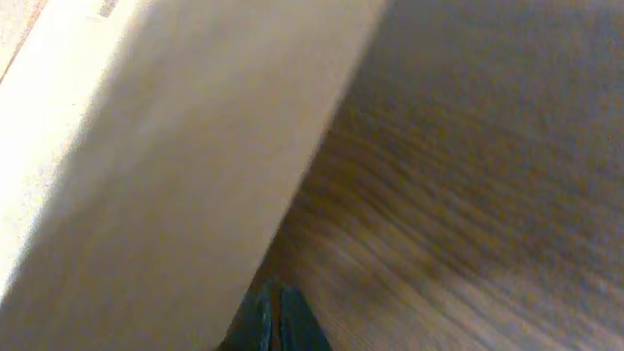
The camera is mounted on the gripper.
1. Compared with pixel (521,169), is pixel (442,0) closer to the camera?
no
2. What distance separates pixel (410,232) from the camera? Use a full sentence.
The camera depth at pixel (410,232) is 14.7 cm.
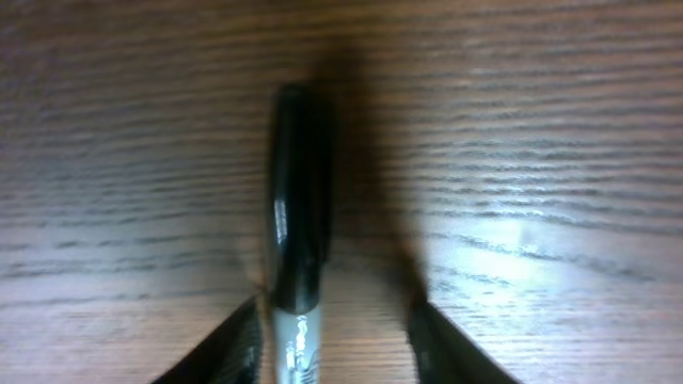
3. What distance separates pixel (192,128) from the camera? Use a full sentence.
The camera depth at pixel (192,128) is 7.8 cm.
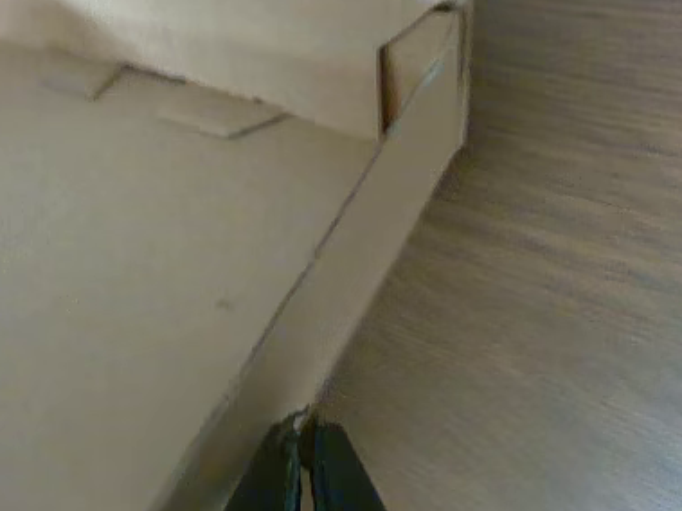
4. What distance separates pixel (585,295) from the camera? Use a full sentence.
The camera depth at pixel (585,295) is 14.8 cm.
